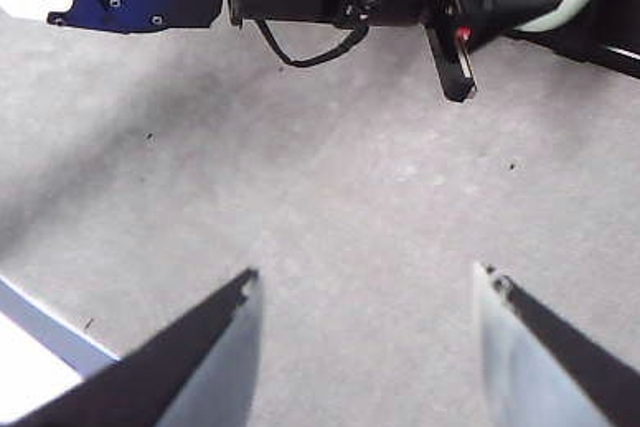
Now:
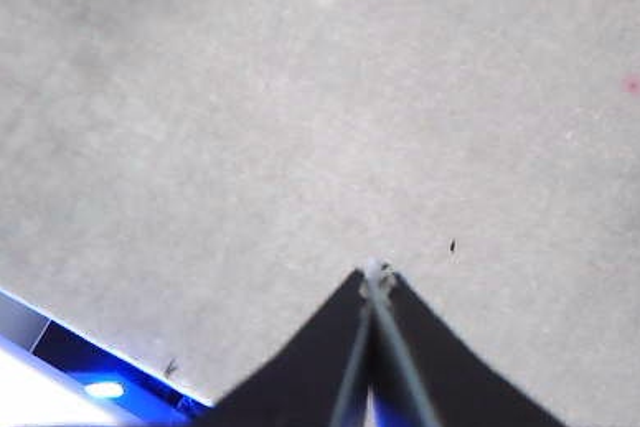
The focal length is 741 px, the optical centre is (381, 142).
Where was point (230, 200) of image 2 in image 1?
[388, 347]
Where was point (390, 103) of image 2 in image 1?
[523, 271]
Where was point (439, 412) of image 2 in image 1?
on the gripper
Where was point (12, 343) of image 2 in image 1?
out of view
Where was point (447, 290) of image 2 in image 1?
out of view
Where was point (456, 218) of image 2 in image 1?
hidden
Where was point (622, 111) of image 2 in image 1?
out of view
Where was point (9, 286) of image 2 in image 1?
hidden
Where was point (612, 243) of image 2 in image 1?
out of view
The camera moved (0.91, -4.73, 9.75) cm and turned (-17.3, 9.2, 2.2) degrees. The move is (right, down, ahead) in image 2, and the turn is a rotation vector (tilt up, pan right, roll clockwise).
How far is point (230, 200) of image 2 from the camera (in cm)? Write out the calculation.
In image 1: (388, 347)
Lens distortion: small
With the camera's turn undone = (388, 347) rotated by (17.3, -9.2, -2.2) degrees = (273, 121)
Disparity in y = 121 − 200 = -79 px
Pixels from centre = 121 − 142 = -21 px
Depth = (focal length × move down − pixels from centre × move ahead) / disparity = (741 × (-4.73) − (-21) × 9.75) / (-79) = (-3504.93 − (-204.75)) / (-79) = -3300.18 / (-79) = 41.8 cm
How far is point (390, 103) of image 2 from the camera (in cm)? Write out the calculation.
In image 1: (523, 271)
Lens distortion: small
With the camera's turn undone = (523, 271) rotated by (17.3, -9.2, -2.2) degrees = (401, 42)
Disparity in y = 42 − 103 = -61 px
Pixels from centre = 42 − 142 = -100 px
Depth = (focal length × move down − pixels from centre × move ahead) / disparity = (741 × (-4.73) − (-100) × 9.75) / (-61) = (-3504.93 − (-975)) / (-61) = -2529.93 / (-61) = 41.5 cm
